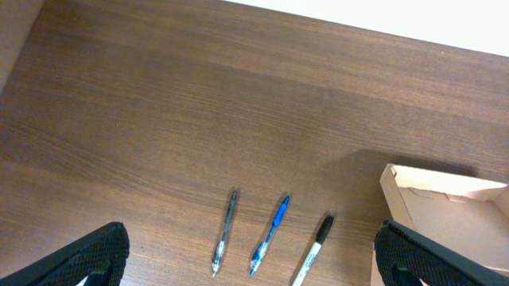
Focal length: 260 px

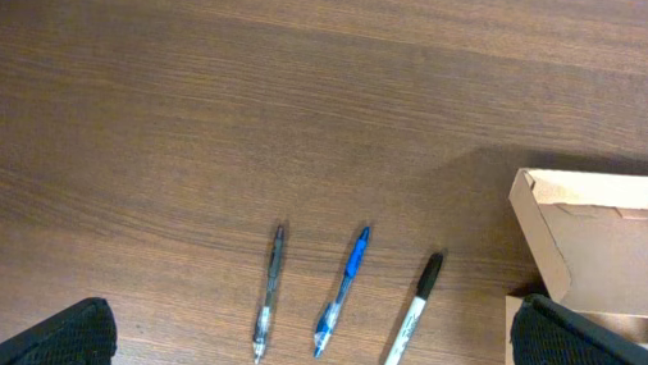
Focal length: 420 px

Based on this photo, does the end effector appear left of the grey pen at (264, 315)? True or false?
False.
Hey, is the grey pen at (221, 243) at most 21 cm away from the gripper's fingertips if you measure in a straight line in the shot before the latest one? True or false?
False.
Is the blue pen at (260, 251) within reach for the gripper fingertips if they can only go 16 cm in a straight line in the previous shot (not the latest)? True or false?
False.
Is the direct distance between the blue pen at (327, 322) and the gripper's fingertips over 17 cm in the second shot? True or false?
True.
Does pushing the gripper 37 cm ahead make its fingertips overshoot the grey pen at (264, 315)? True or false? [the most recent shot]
True.
